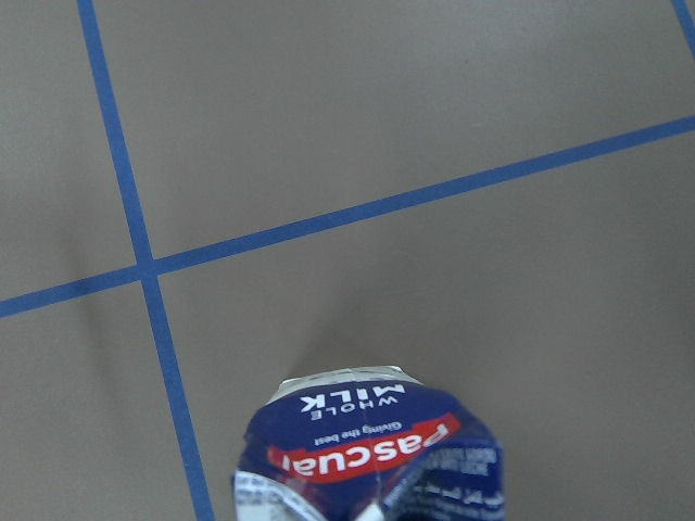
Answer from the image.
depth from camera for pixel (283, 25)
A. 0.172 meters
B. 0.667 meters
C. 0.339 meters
C

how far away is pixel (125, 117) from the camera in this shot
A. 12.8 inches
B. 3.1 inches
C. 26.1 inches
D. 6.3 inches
A

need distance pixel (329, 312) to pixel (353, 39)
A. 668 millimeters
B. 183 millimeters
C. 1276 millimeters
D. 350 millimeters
B

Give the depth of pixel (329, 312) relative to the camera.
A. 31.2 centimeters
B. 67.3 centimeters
A

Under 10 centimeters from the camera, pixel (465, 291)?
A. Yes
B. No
B

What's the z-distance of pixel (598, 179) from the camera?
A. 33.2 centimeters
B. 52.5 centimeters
A

